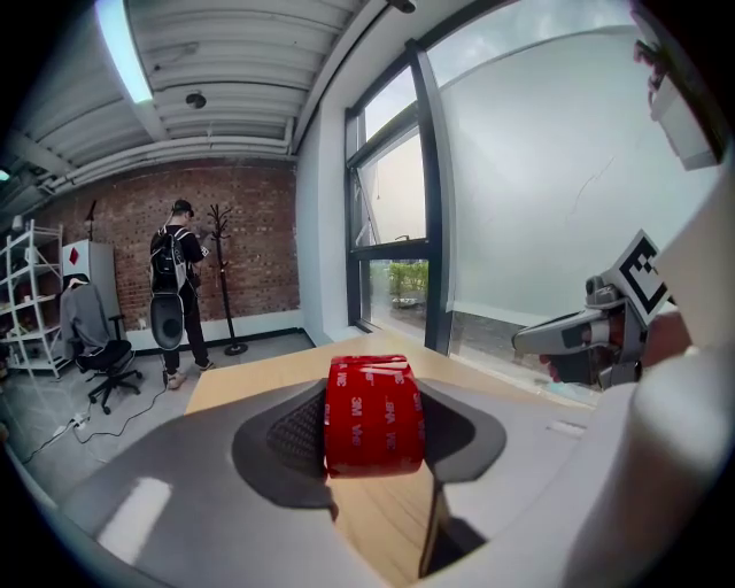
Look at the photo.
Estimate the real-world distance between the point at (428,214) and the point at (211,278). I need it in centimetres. 250.9 centimetres
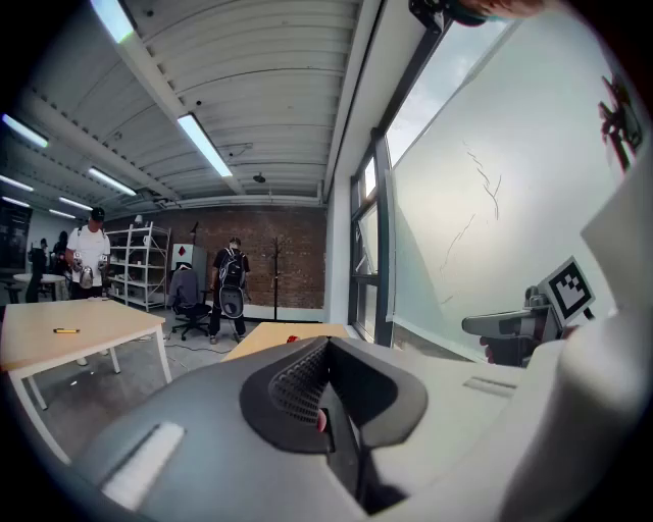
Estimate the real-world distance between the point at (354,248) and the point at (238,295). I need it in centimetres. 173.5 centimetres
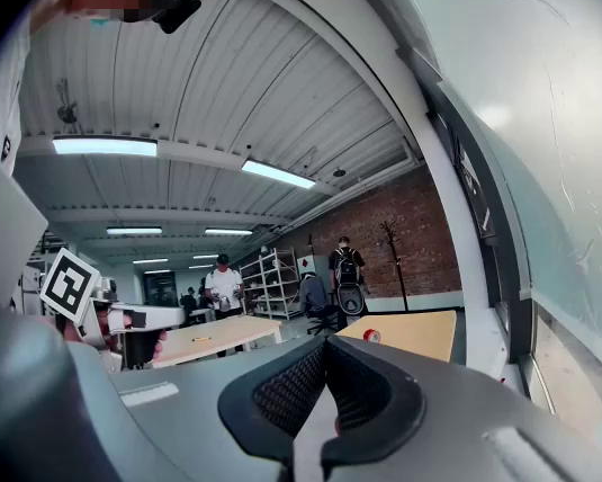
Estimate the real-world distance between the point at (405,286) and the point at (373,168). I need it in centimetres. 238.7 centimetres
